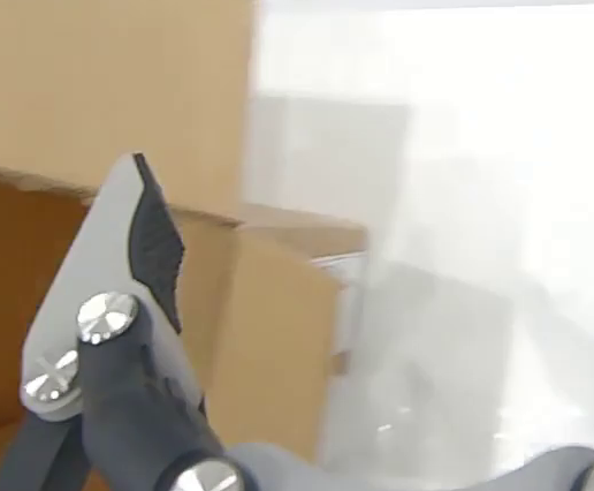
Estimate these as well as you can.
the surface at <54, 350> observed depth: 9.5 cm
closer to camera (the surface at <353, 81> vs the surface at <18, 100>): the surface at <18, 100>
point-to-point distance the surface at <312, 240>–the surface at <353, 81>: 16.6 cm
